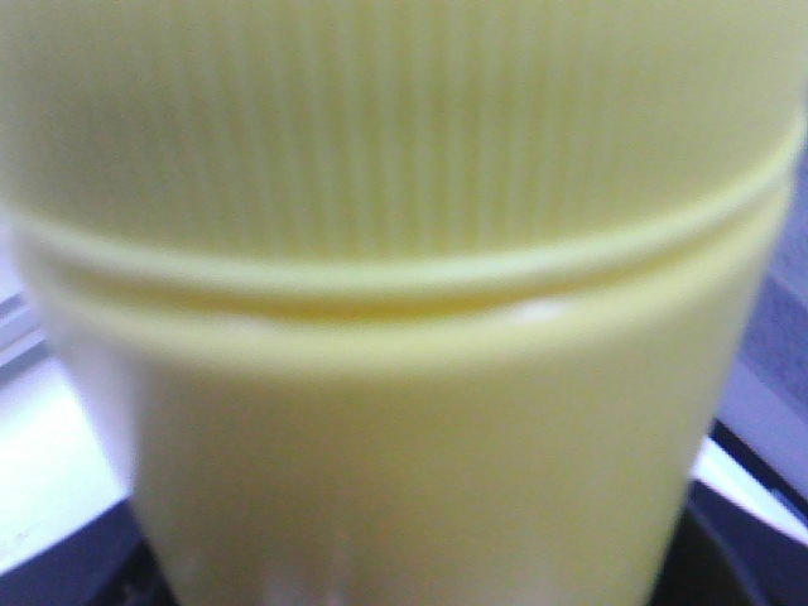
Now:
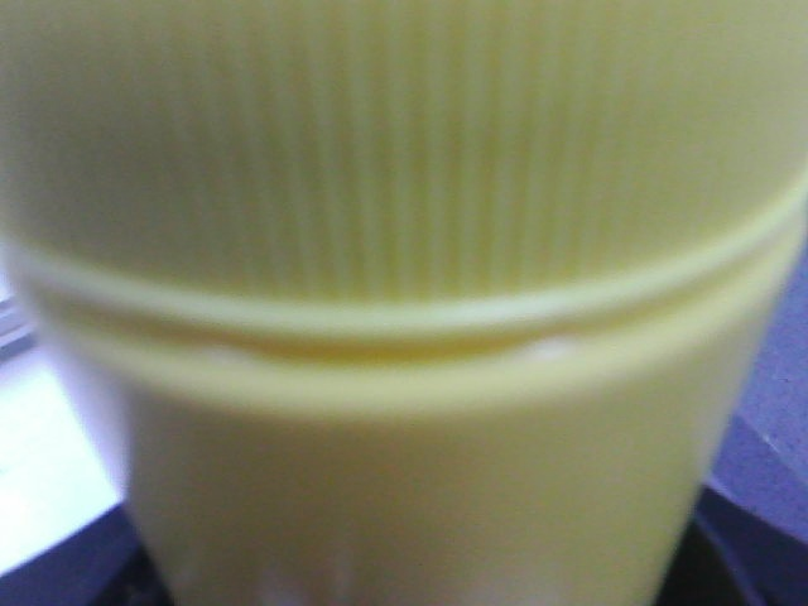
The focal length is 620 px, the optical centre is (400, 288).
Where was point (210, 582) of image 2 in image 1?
on the gripper
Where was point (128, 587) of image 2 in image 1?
on the gripper
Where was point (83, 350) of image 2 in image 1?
moved
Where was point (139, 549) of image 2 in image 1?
on the gripper
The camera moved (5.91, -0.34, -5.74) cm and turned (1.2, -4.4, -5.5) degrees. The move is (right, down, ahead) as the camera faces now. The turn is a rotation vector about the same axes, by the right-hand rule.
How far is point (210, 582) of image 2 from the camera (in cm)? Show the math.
Same point in image 1: it moves with the camera, so can't triangulate
Depth by eye ≈ 6.4 cm
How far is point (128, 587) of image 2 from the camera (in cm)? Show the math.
Same point in image 1: it moves with the camera, so can't triangulate
Depth by eye ≈ 6.2 cm
